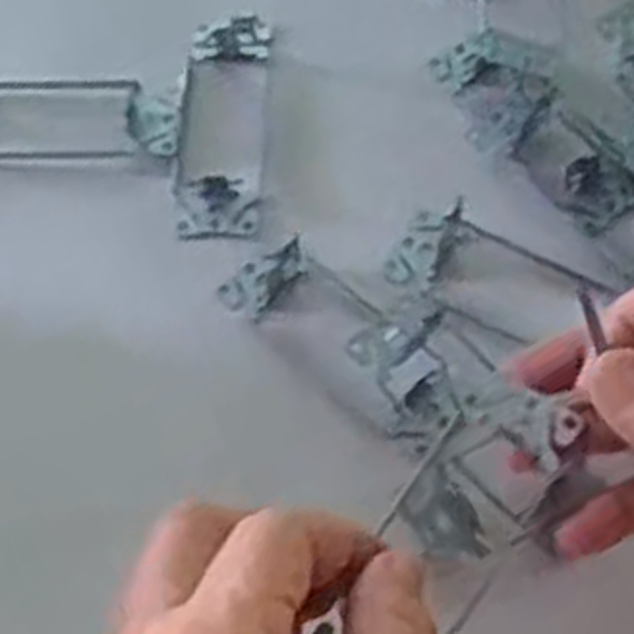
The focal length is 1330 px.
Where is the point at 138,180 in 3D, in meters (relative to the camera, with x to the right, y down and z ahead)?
(-0.070, -0.054, 0.529)

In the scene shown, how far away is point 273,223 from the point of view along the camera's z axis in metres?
0.515

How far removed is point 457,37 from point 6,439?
0.795ft

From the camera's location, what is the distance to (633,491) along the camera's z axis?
0.416m

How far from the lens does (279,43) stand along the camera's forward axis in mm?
557

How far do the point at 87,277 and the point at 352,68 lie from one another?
0.142 m

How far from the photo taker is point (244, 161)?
0.528m

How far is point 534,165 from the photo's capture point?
0.519 metres

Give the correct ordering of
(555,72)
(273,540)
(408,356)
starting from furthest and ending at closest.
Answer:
(555,72) > (408,356) > (273,540)

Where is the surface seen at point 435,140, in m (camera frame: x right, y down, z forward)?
(0.048, -0.071, 0.532)

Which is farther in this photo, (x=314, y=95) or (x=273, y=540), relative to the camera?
(x=314, y=95)

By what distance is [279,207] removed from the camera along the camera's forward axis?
518 millimetres

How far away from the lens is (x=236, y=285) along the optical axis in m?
0.504

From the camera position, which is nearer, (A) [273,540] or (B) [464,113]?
(A) [273,540]

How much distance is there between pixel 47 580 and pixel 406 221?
188 millimetres

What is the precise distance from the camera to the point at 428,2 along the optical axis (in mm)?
561

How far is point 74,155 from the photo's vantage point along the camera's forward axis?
21.15 inches

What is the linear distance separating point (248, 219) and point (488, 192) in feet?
0.308

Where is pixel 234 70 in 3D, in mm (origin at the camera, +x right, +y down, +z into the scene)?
(-34, -102, 552)

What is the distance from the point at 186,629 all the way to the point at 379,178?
0.255m

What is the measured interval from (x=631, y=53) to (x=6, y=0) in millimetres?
263

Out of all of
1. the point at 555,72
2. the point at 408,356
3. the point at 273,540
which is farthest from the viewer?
the point at 555,72
